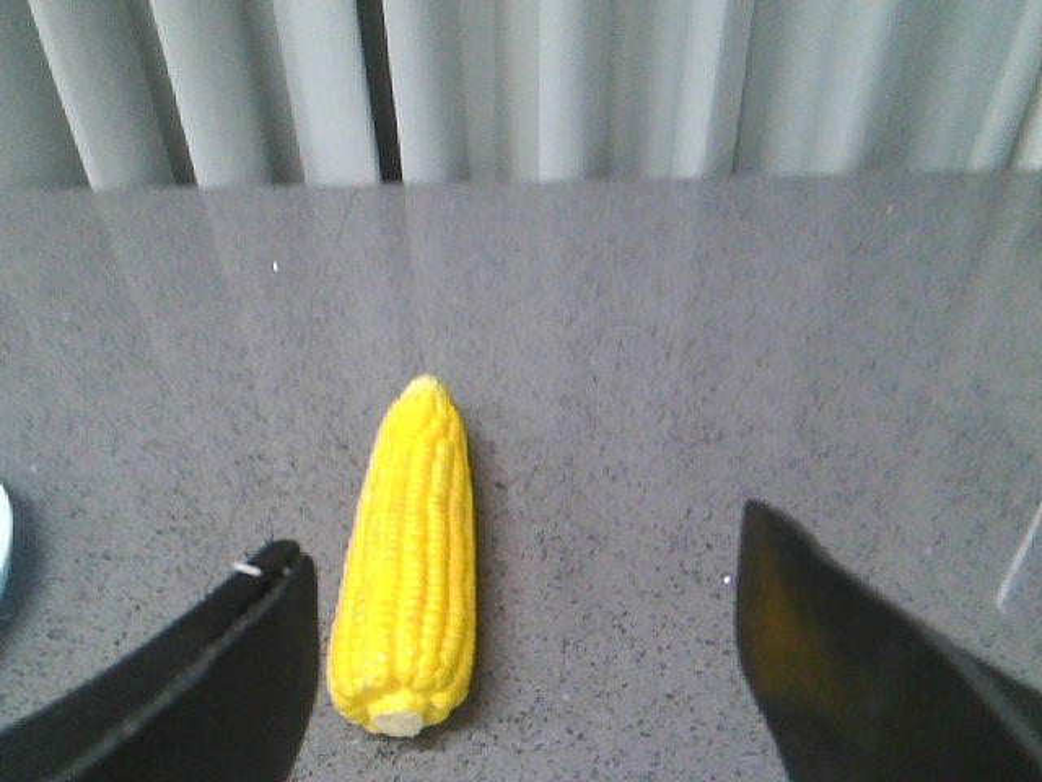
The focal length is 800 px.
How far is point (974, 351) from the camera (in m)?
0.466
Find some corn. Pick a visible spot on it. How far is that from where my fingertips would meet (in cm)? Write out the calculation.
Where the fingertips would meet: pixel (536, 592), depth: about 11.7 cm
Corn: pixel (407, 618), depth: about 27.5 cm
Forward = object depth - fingertip depth = 27.5 - 11.7 = 15.8 cm
Right of the fingertips: about -4.0 cm
Down from the fingertips: about 5.2 cm
Total distance = sqrt(forward^2 + right^2 + down^2) = sqrt(15.8^2 + (-4.0)^2 + 5.2^2) = 17.1 cm
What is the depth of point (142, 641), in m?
0.322
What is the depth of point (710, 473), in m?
0.390
